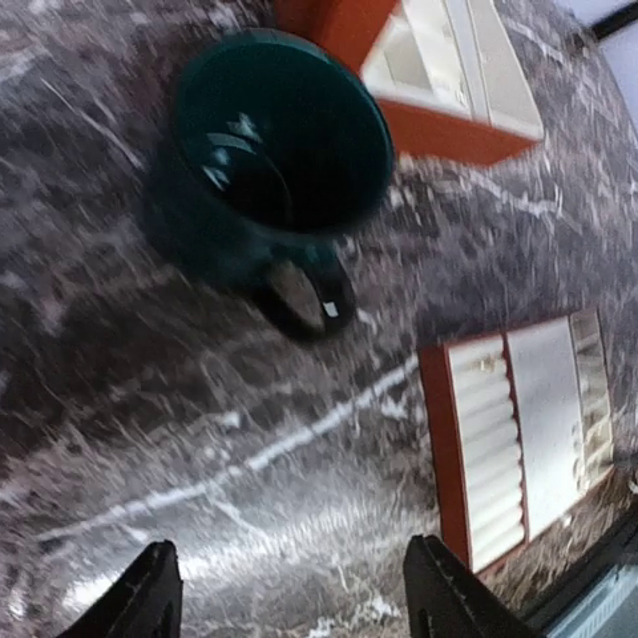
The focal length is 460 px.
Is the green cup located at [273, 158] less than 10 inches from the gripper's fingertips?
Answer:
yes
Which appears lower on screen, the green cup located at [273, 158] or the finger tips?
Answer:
the finger tips
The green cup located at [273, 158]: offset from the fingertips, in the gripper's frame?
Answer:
0.4 inches to the left, 2.8 inches up, 6.9 inches forward
